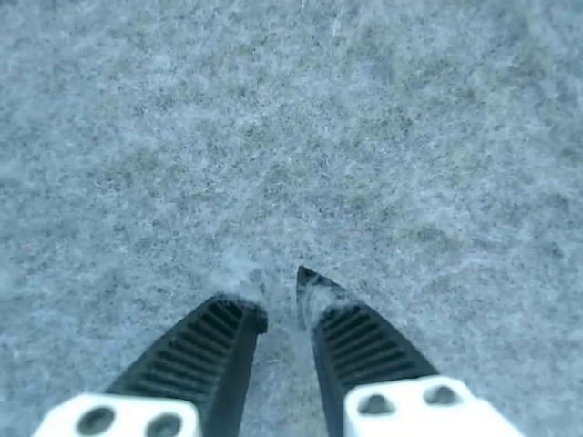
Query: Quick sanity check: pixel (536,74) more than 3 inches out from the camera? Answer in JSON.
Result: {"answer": true}
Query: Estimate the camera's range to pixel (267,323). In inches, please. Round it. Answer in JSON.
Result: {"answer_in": 5}
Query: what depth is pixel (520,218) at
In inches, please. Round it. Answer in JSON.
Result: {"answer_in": 5}
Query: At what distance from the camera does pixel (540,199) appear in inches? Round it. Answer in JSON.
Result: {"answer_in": 5}
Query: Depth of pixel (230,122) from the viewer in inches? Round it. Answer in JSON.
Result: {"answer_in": 6}
